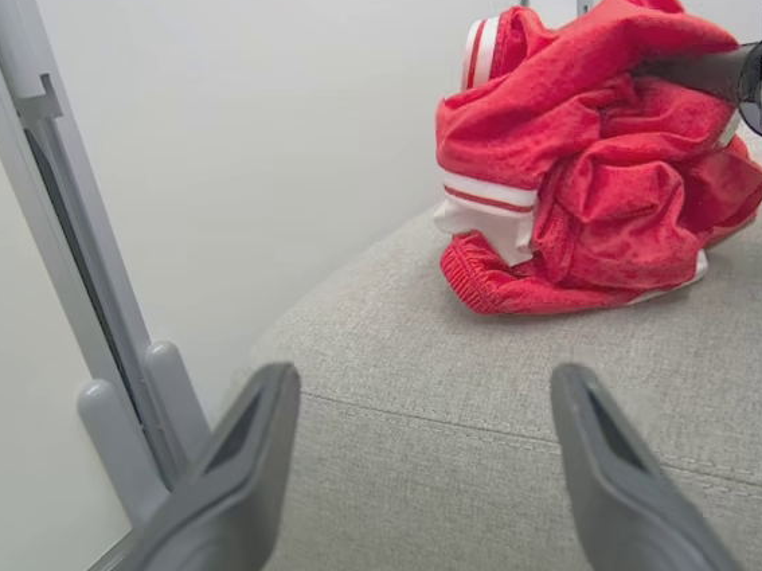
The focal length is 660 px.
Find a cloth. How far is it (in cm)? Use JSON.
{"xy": [602, 183], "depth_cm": 31.6}
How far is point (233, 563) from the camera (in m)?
0.079
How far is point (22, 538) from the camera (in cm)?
55.3
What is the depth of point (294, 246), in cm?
82.6
